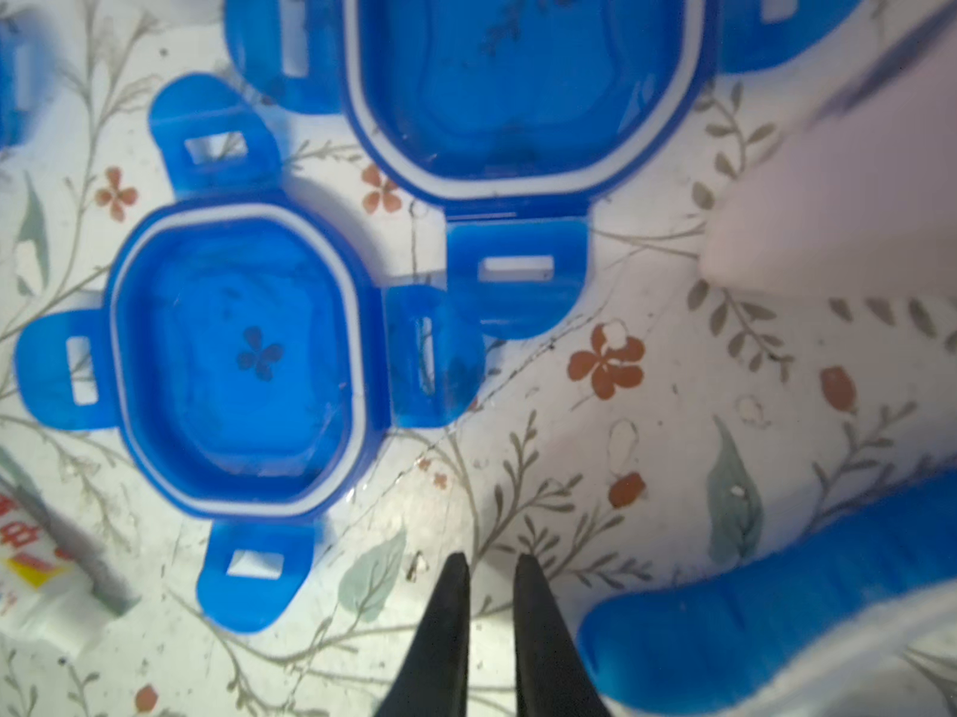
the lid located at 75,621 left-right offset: left 0.13 m
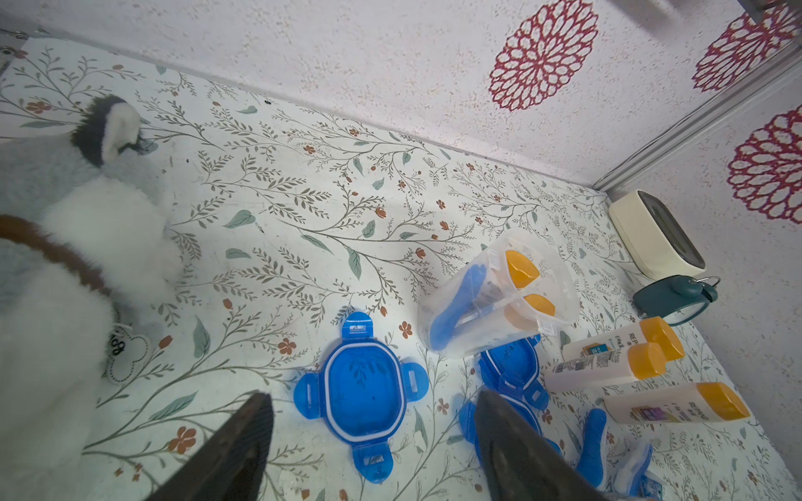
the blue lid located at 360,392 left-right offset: left 0.02 m
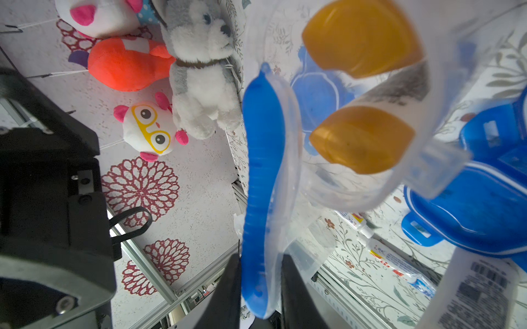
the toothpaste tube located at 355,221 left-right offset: right 0.13 m
